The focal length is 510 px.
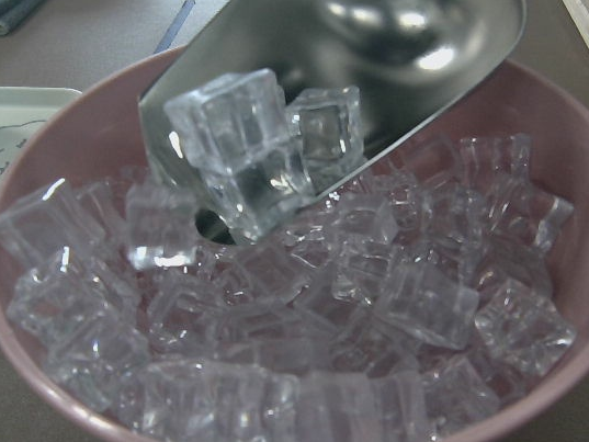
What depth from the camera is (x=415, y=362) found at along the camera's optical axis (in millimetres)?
164

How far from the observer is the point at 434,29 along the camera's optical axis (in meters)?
0.202

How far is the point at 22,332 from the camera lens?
13.8 centimetres

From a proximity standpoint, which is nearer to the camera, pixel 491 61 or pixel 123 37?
pixel 491 61

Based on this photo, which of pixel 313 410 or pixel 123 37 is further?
pixel 123 37

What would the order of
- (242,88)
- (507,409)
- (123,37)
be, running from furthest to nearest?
(123,37)
(242,88)
(507,409)

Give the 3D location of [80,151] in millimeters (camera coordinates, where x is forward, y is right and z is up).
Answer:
(209, -86, 28)

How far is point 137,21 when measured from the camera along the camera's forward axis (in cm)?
47.5

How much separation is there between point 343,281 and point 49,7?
0.469 meters

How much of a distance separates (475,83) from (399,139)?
0.035 metres

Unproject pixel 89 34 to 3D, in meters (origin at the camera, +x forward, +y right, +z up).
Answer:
(0.462, -0.182, 0.166)

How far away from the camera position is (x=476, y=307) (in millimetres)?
171

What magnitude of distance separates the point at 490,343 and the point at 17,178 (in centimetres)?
16.6

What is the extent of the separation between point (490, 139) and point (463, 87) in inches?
1.31

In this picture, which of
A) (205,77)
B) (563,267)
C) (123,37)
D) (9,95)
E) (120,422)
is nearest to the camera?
(120,422)

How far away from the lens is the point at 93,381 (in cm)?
14.0

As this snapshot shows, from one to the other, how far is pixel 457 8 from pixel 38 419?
0.784 feet

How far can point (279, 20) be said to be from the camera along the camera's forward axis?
215mm

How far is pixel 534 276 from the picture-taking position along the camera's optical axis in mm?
189

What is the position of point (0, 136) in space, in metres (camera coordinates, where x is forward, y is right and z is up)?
(0.360, -0.203, 0.058)

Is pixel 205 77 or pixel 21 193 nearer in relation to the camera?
pixel 21 193

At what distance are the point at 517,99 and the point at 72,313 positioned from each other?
0.600 feet

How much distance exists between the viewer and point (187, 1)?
49.7 centimetres
